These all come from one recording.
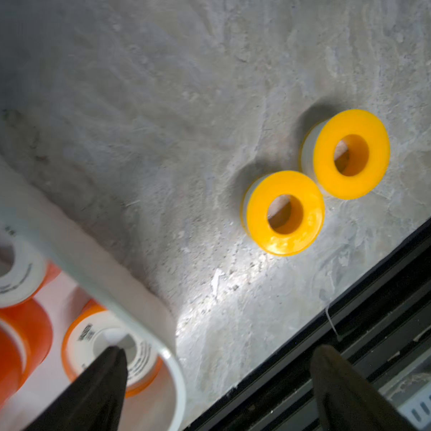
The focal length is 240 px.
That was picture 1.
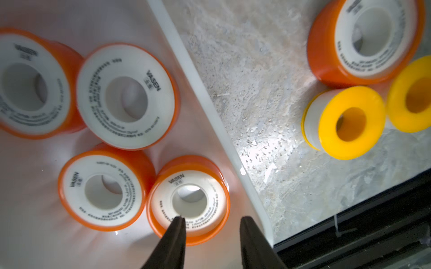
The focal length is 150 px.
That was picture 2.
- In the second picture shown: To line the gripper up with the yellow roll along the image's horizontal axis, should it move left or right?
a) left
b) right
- b) right
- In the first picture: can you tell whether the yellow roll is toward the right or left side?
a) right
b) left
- a) right
